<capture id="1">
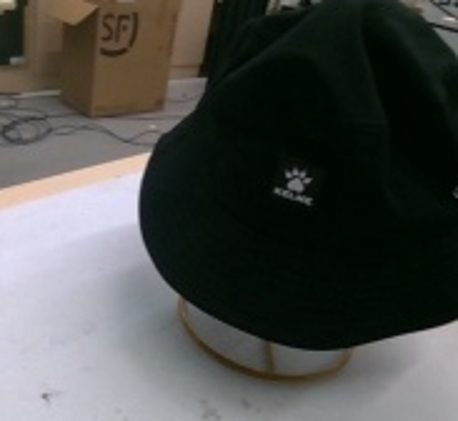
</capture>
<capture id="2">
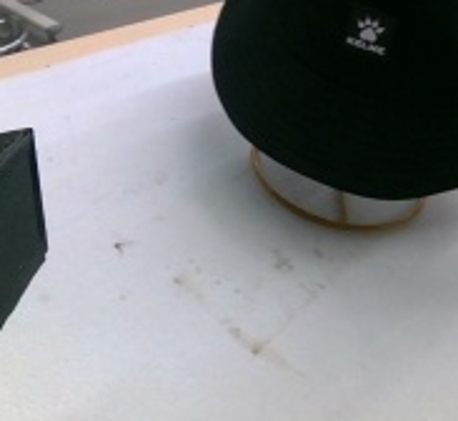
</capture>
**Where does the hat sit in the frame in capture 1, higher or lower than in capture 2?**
lower

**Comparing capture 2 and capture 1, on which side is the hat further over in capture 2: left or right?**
right

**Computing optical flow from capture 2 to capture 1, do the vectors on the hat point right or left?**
left

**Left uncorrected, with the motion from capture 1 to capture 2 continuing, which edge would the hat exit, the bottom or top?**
top

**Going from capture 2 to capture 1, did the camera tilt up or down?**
up

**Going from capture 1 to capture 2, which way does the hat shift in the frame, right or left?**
right

